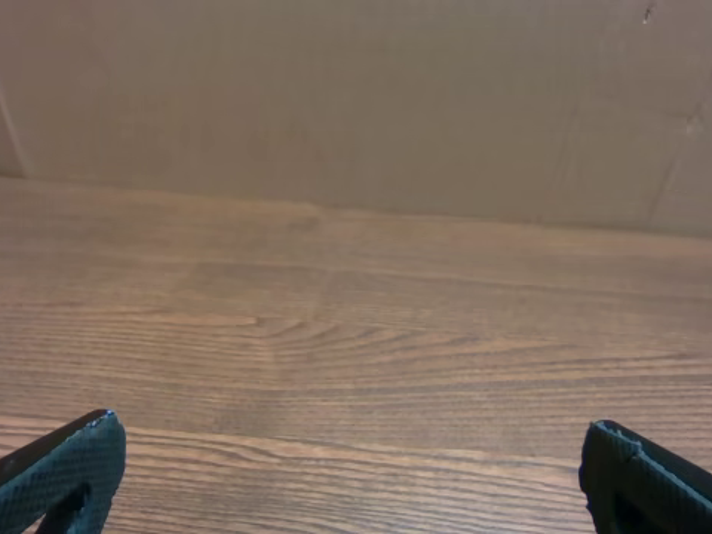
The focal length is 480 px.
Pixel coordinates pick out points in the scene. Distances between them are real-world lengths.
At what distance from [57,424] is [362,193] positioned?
1.380 feet

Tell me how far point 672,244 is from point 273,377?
1.764 feet

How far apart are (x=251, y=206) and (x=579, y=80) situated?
1.337 feet

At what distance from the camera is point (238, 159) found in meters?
0.60

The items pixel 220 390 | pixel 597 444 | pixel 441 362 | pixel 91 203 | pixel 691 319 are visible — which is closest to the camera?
pixel 597 444

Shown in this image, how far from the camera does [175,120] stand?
0.57 metres

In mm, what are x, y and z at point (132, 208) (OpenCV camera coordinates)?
(-265, -70, 570)

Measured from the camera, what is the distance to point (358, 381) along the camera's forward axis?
0.35m

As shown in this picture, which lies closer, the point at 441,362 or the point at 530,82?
the point at 441,362

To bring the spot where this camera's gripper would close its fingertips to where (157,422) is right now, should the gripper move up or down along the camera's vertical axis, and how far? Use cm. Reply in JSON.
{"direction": "down", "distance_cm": 6.4}

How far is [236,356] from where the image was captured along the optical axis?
362 mm

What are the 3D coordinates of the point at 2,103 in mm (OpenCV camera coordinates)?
(-424, -196, 572)

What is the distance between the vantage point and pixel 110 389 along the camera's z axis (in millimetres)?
324

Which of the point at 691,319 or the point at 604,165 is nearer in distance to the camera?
the point at 691,319

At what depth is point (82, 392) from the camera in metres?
0.32

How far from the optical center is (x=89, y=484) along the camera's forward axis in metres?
0.08

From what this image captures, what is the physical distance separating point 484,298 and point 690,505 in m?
0.40

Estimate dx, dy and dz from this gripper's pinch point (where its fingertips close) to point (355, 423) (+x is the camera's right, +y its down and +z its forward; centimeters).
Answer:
(0.0, 6.8, 22.0)

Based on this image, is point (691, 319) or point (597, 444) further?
point (691, 319)

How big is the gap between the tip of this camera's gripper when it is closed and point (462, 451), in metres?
0.23

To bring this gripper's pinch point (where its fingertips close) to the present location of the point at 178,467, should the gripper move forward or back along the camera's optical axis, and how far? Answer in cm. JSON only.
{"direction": "forward", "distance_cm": 18.1}

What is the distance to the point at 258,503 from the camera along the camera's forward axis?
10.28 inches

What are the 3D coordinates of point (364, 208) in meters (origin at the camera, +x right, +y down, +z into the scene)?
(0.010, -0.075, 0.622)

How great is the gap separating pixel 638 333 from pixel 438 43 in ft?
1.16

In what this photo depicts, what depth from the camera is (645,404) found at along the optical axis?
1.154 ft

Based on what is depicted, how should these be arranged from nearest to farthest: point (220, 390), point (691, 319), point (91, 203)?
point (220, 390)
point (691, 319)
point (91, 203)

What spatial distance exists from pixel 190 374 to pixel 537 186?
469 millimetres
